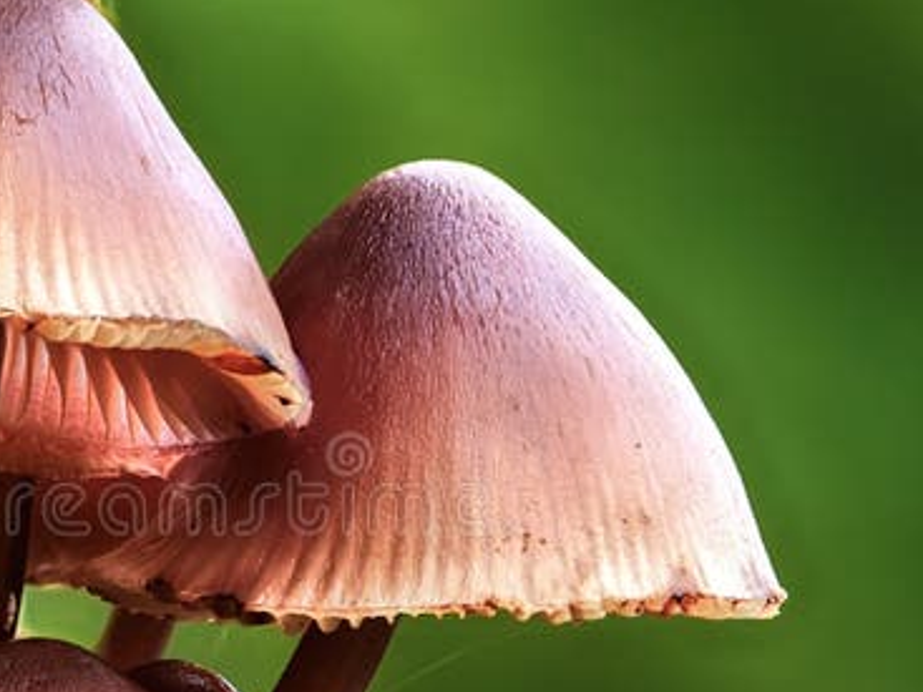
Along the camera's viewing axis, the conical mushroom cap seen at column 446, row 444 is 17.0 cm out.
